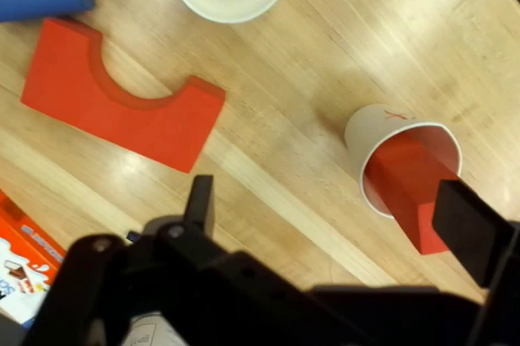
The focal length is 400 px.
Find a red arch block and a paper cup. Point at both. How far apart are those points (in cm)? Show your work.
Red arch block: pixel (159, 127), depth ≈ 34.1 cm
Paper cup: pixel (377, 122), depth ≈ 33.0 cm
Gap across the image ≈ 18.0 cm
Depth gap = 34.1 - 33.0 = 1.1 cm
Straight-line distance = √(gap across the image² + depth gap²) = √(18.0² + 1.1²) = 18.0 cm
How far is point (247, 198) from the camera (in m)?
0.413
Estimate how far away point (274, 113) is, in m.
0.379
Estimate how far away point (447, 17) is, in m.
0.350
